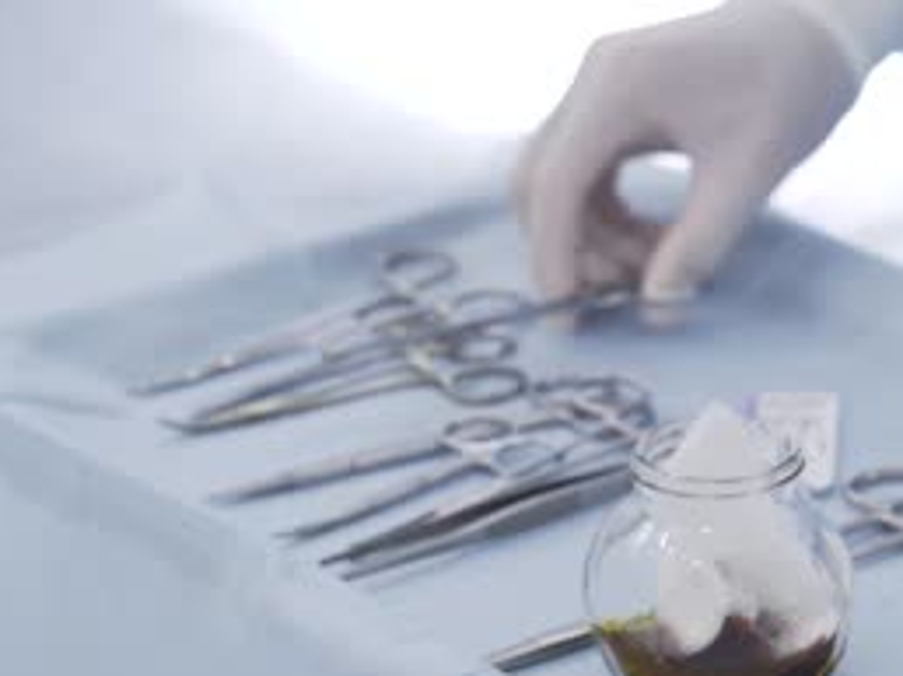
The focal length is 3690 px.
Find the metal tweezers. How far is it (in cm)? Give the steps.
Pixel: (488, 516)
Opposite edges: (323, 562), (628, 471)
Size in pixels = sqrt((628 - 323)^2 + (562 - 471)^2) = 318 px
Real size: about 11.0 cm
Depth = focal length * real size / size in pixels = 3690 * 11.0 / 318 = 127.6 cm
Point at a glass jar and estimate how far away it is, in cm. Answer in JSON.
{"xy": [719, 590], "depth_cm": 114.4}
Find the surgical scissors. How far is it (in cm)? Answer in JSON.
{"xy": [862, 544], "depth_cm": 127.7}
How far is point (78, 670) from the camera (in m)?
1.30
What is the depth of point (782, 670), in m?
1.14
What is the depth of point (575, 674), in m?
1.19
